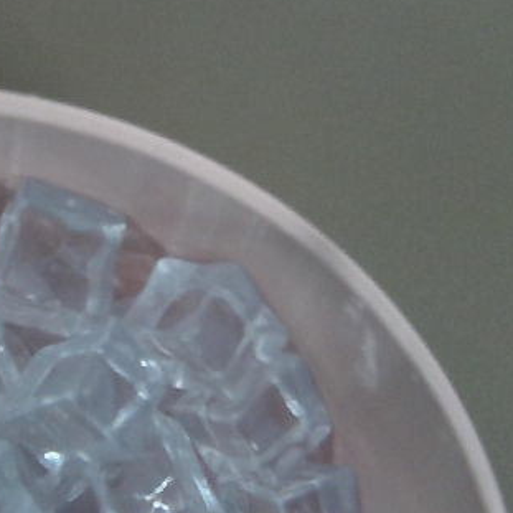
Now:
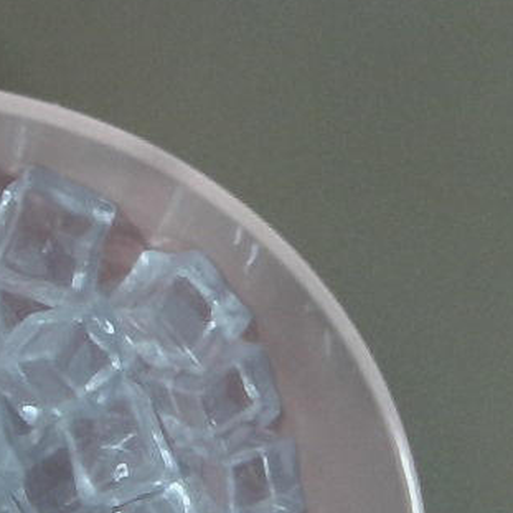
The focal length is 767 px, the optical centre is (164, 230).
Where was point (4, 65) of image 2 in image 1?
[73, 74]
